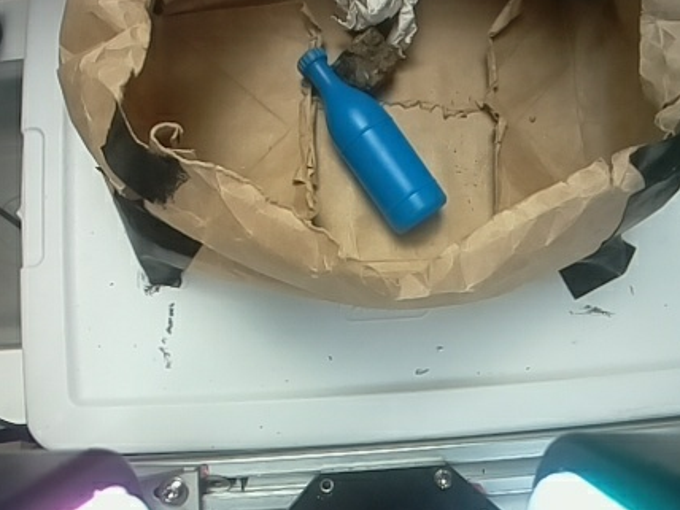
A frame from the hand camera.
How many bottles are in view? One
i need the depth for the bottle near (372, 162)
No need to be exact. 0.29 m
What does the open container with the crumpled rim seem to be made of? It seems to be made of brown paper.
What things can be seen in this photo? A blue bottle, a crumpled whitish wad and a dark brown lump sit in an open brown paper bag, held by black tape on a white surface.
